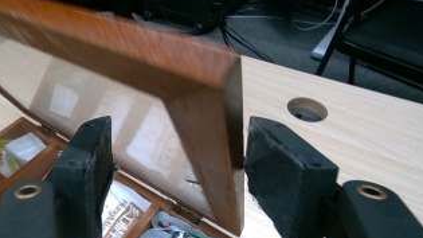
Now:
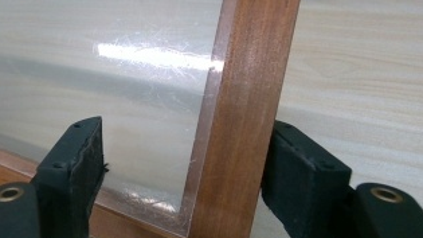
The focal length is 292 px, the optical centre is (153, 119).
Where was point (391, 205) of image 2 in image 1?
on the gripper
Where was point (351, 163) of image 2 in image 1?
hidden
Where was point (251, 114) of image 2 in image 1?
moved
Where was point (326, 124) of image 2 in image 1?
hidden
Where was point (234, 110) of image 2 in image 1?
moved
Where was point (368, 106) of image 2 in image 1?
hidden
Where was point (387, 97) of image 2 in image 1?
hidden
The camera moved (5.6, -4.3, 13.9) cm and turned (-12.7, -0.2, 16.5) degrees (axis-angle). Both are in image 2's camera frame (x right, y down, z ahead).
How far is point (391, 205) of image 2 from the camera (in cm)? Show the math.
Match in image 1: it moves with the camera, so can't triangulate
Depth by eye ≈ 5.9 cm
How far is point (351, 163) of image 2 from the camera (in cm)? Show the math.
Match in image 1: hidden, so can't triangulate
Depth by eye ≈ 14.9 cm
